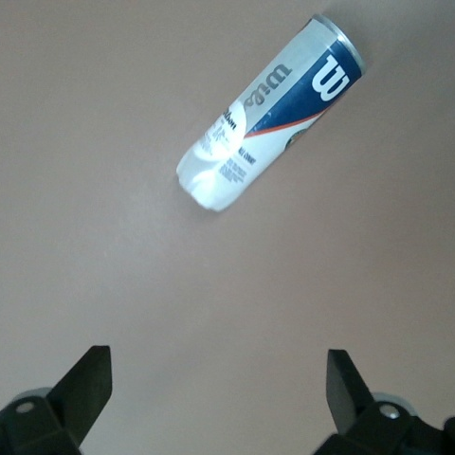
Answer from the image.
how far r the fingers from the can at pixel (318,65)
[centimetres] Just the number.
28.3
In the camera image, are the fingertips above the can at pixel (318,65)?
no
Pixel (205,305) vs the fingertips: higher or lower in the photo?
higher
